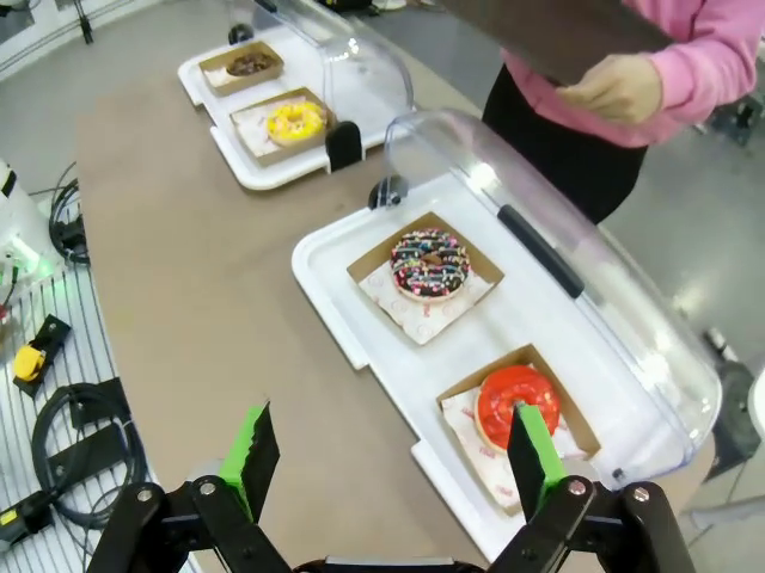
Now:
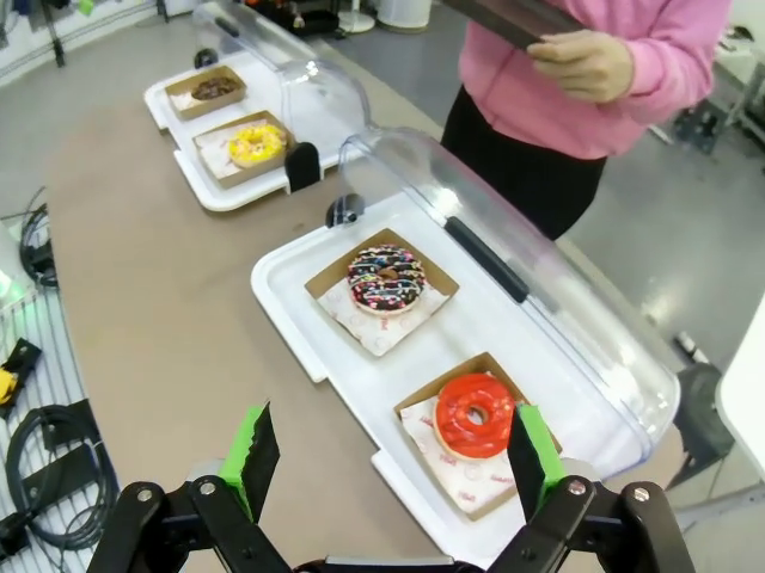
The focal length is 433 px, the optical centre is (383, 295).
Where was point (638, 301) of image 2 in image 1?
[671, 293]
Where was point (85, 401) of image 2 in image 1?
[115, 380]
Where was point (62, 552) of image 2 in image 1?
[87, 531]
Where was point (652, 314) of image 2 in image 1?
[683, 307]
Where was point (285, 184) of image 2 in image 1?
[325, 163]
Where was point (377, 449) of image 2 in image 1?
[417, 439]
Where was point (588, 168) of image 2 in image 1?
[630, 156]
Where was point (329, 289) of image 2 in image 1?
[371, 273]
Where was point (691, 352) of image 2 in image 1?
[721, 349]
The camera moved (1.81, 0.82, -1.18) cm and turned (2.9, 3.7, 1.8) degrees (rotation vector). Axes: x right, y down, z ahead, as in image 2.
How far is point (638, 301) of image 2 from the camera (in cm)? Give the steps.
Same point in image 1: (671, 293)
Lens distortion: too large to triangulate
Depth by eye ≈ 173.7 cm
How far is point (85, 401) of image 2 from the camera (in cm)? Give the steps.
Same point in image 1: (115, 380)
Lens distortion: too large to triangulate
Depth by eye ≈ 55.7 cm
